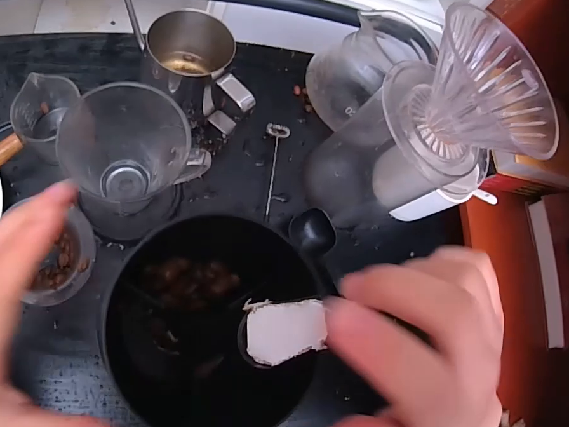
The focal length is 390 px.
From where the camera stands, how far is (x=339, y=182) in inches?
14.81

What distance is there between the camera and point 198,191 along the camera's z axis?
1.092 ft

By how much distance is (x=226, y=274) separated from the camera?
0.625ft

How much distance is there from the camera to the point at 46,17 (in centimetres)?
66.3

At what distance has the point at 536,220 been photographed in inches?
24.32

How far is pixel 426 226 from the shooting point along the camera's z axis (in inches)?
17.81

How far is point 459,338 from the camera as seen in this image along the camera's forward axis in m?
0.107
